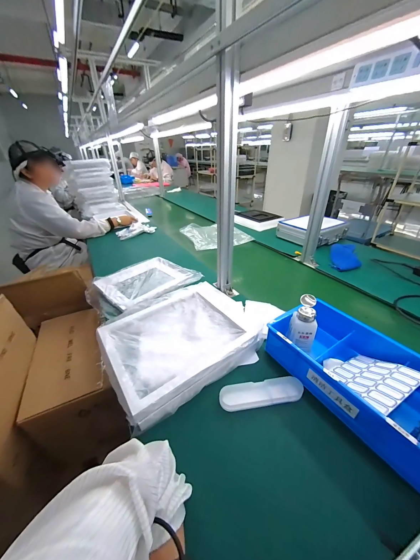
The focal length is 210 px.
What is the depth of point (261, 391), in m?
0.441
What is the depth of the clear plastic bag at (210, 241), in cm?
128.5
